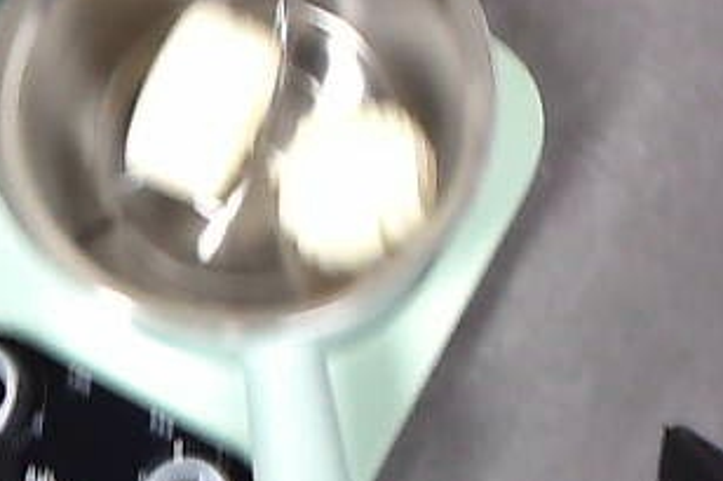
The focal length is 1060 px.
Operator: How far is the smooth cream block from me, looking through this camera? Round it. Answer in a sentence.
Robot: I'd estimate 13 in.
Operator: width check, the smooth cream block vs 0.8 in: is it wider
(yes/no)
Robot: yes
